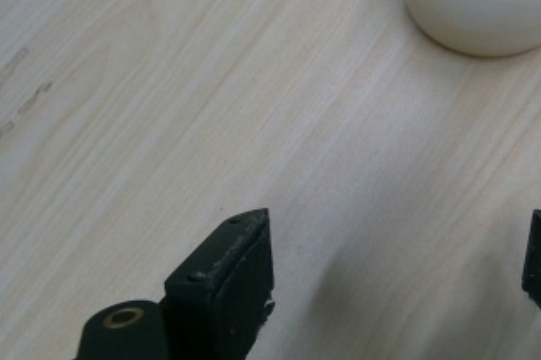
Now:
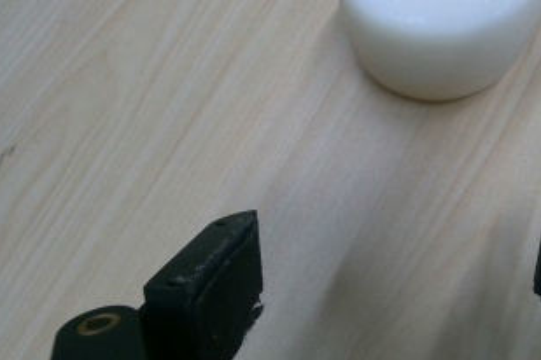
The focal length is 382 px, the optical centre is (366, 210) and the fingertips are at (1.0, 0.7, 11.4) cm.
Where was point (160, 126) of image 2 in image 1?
[199, 71]
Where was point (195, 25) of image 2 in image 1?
out of view
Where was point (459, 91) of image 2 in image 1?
[514, 44]
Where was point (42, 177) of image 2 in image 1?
[76, 115]
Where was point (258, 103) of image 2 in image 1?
[302, 52]
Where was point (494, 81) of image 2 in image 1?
out of view
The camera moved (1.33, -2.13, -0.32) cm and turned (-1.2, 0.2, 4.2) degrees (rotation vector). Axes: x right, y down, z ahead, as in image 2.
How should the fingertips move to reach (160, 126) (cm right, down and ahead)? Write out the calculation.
Match in image 1: (199, 71)
Lens distortion: small
Corrected for the turn = (199, 71) rotated by (1.2, -0.2, -4.2) degrees = (186, 74)
Parallax in y = 74 - 126 = -52 px
Pixels from centre = 74 - 210 = -136 px
Depth = (focal length * move down - pixels from centre * move ahead) / parallax = (382 * (-2.13) - (-136) * (-0.32)) / (-52) = (-813.66 - 43.52) / (-52) = -857.18 / (-52) = 16.5 cm
Right of the camera = (x - centre x) * depth / focal length = (160 - 366) * 16.5 / 382 = -8.9 cm
Down from the camera = (y - centre y) * depth / focal length = (126 - 210) * 16.5 / 382 = -3.6 cm
From the fingertips = (right, down, depth) - fingertips = (-8.9, -3.6, 16.5) - (1.0, 0.7, 11.4) = (-9.9, -4.3, 5.1) cm
If I closed now, would that point be between the fingertips? no
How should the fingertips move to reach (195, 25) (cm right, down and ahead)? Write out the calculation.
Match in image 1: out of view, so can't triangulate
Depth ≈ 16.9 cm
Right of the camera ≈ -7.7 cm
Down from the camera ≈ -8.3 cm
From the fingertips = (right, down, depth) - fingertips = (-7.7, -8.3, 16.9) - (1.0, 0.7, 11.4) = (-8.7, -9.0, 5.5) cm
If I closed now, would that point be between the fingertips? no
